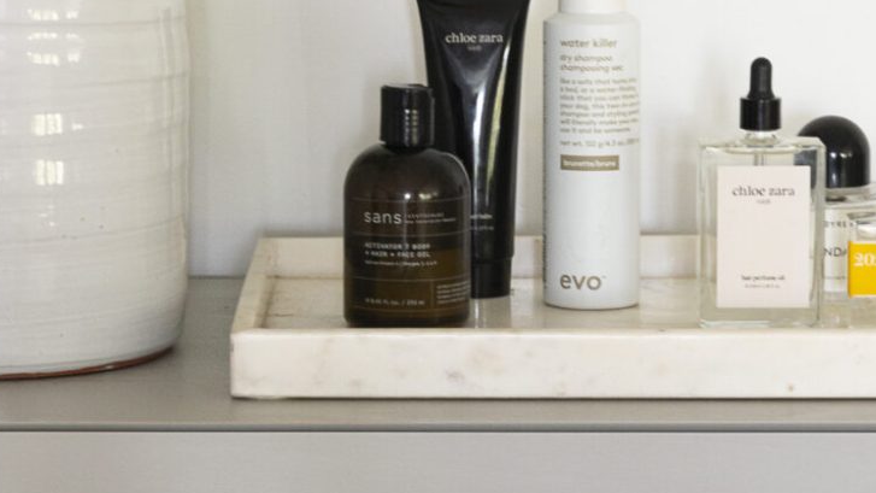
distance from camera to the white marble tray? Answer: 1.55 metres
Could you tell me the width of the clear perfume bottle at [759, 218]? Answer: 0.06 metres
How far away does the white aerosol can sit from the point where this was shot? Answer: 1.66 metres
